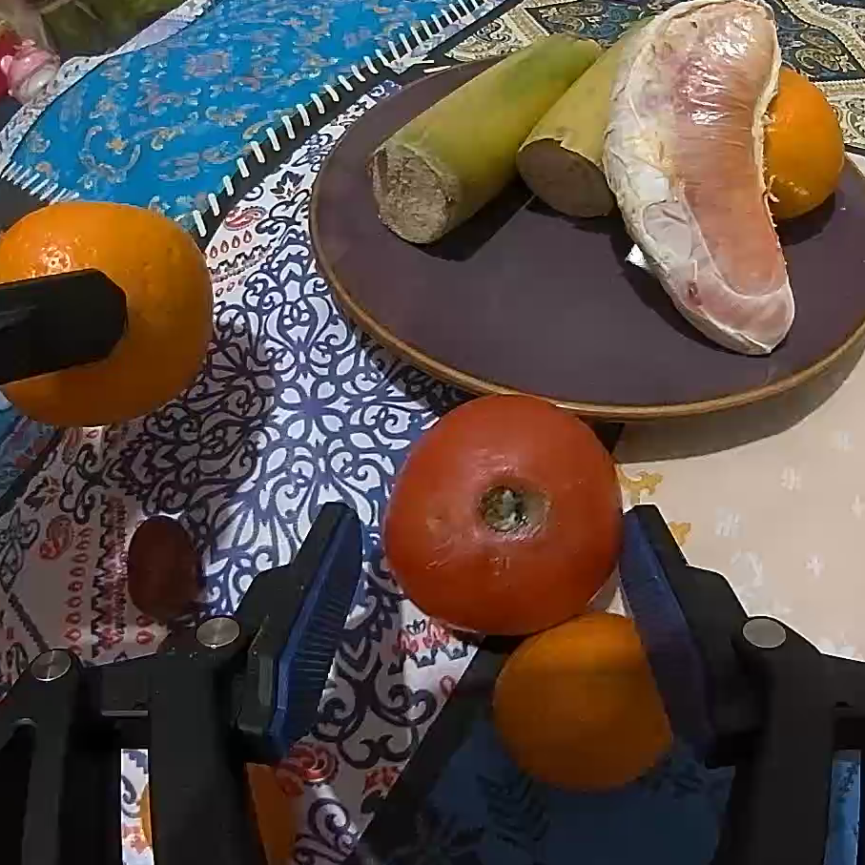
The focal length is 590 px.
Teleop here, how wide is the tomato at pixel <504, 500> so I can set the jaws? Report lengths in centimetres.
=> Best guess: 4.3 cm.
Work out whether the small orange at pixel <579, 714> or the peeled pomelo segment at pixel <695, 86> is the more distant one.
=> The peeled pomelo segment sits farther back.
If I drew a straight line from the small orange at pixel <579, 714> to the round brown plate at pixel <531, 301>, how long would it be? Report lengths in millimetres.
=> 113 mm or so.
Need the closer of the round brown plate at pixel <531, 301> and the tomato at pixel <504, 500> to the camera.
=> The tomato is nearer the lens.
